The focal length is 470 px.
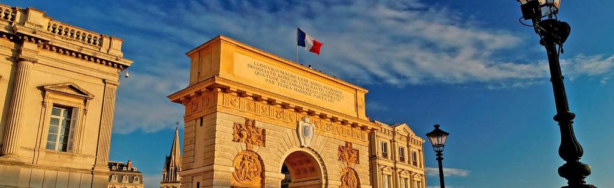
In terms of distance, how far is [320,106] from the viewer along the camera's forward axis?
23891mm

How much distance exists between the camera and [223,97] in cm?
1958

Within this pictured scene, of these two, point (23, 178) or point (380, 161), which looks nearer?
point (23, 178)

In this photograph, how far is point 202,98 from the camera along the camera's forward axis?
20.2 m

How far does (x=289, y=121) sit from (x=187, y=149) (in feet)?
16.2

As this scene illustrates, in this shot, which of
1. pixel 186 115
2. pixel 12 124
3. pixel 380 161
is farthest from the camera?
pixel 380 161

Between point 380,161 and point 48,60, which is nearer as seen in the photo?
point 48,60

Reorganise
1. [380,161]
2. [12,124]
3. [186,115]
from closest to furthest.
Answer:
1. [12,124]
2. [186,115]
3. [380,161]

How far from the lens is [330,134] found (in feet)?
80.1

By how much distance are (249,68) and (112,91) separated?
5.96 metres

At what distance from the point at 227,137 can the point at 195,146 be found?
1.67 m

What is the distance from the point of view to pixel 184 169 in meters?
19.9

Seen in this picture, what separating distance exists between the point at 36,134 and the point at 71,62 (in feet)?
10.5

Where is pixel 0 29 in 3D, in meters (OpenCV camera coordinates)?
(-11.23, -2.35, 17.19)

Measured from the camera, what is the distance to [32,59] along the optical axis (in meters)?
17.8

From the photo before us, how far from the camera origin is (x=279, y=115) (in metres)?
22.0

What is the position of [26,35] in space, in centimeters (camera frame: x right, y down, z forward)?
(-1054, -220, 1761)

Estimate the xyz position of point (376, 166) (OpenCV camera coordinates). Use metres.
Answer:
(5.75, 5.92, 38.62)

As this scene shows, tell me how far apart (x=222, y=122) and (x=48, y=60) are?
7.21m

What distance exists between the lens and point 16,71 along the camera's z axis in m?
17.6

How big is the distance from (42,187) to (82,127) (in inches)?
109

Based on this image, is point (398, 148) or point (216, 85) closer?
point (216, 85)

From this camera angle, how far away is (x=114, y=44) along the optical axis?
822 inches
